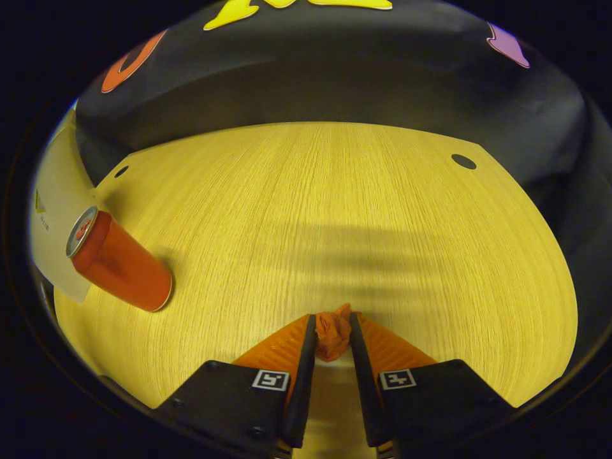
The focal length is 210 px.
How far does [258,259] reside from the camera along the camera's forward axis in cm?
21.1

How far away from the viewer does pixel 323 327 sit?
130 mm

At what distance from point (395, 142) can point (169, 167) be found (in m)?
0.519

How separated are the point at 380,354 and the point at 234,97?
0.571 meters

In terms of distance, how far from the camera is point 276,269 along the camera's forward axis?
0.663 ft

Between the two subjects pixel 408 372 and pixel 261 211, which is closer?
pixel 408 372

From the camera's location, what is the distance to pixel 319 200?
264mm

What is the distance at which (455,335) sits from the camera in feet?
0.432

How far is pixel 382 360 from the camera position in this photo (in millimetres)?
79

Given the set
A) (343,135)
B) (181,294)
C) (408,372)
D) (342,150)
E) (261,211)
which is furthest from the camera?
(343,135)

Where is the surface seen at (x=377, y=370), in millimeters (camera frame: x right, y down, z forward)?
(31, 76, 71)

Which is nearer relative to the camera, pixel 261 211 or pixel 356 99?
pixel 261 211

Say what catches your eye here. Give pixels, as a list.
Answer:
- bin wall [53, 210]

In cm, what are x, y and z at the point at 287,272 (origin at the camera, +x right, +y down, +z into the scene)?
(-1.9, 4.8, 19.9)

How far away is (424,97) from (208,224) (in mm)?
542

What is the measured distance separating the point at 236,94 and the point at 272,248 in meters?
0.440

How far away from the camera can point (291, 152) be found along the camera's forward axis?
36.0 cm

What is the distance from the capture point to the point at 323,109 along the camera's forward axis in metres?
0.427
